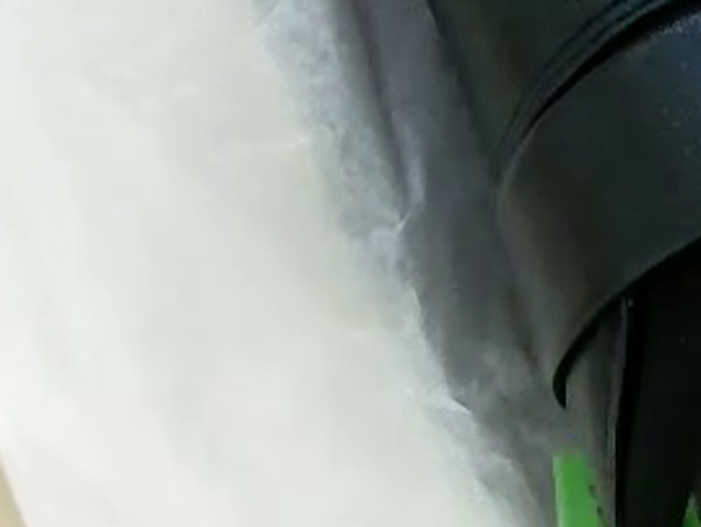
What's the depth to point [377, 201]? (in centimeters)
14.9 centimeters
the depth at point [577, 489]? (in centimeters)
13.1 centimeters
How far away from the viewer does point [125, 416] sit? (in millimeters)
229 millimeters
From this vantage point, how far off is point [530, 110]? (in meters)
0.104 meters
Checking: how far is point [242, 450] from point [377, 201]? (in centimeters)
7.8 centimeters
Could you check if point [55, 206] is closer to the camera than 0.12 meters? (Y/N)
N
